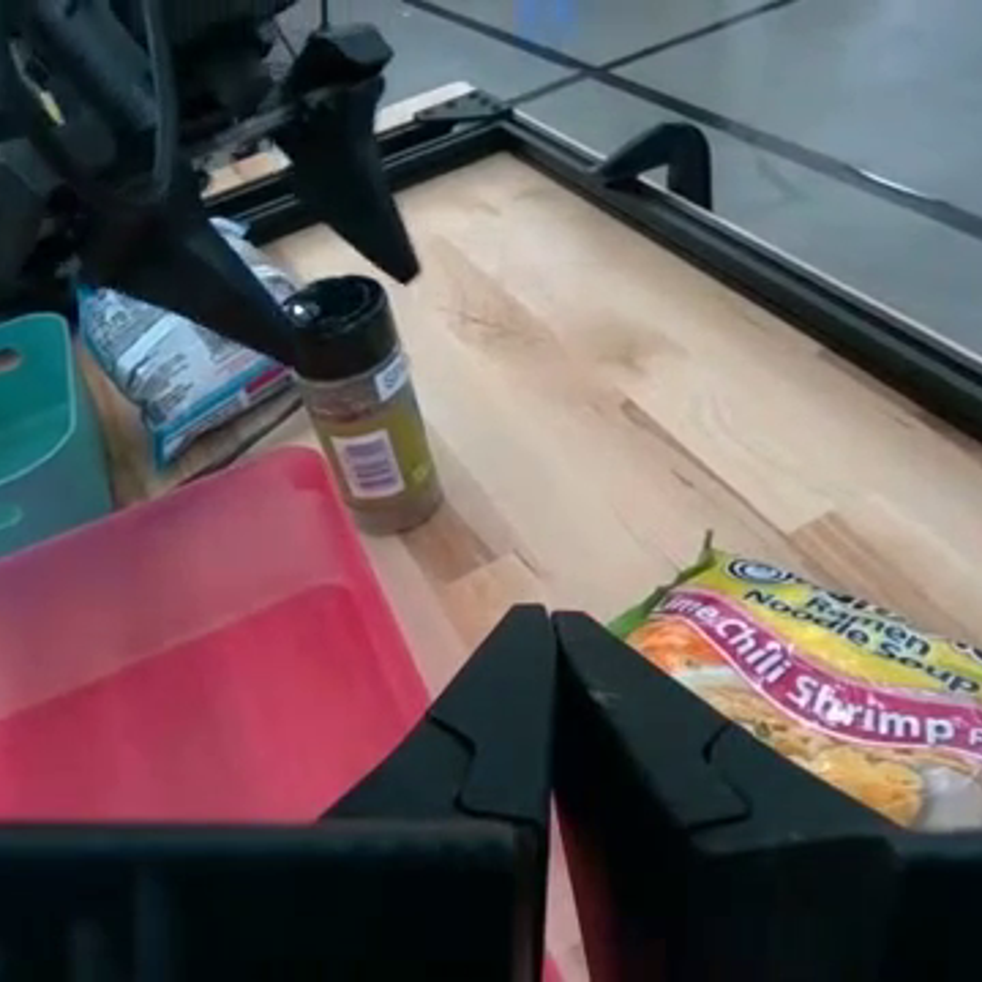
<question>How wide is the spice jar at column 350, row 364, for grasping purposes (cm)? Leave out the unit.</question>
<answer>4.3</answer>
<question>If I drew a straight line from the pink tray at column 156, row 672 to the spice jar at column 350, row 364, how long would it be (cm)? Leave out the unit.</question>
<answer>15.0</answer>
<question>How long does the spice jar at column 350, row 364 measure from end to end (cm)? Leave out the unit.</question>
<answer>11.2</answer>
